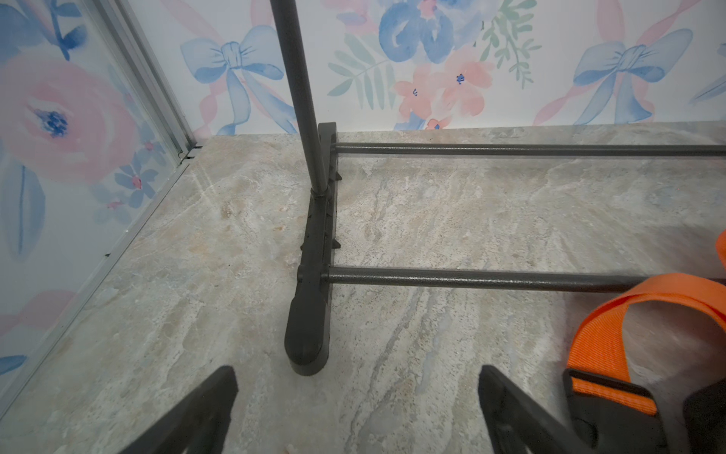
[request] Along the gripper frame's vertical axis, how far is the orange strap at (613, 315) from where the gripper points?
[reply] down by 4.2 cm
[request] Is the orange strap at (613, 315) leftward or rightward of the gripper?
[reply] right
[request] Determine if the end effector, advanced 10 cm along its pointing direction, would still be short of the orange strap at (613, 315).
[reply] no
